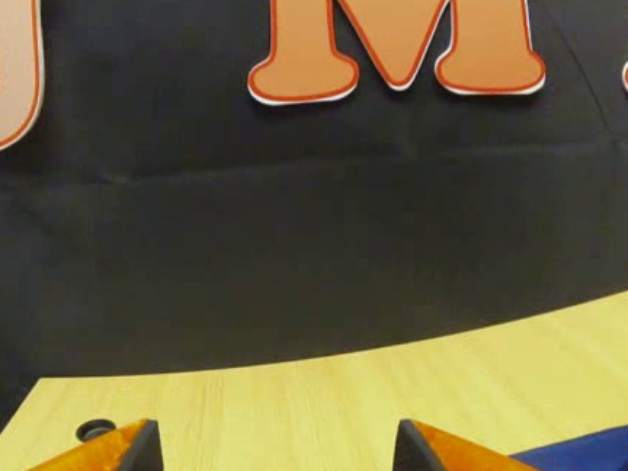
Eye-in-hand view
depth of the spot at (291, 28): 45.1 cm
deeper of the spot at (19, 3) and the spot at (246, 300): The spot at (246, 300)
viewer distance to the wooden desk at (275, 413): 54.1 cm
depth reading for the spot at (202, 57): 45.7 cm
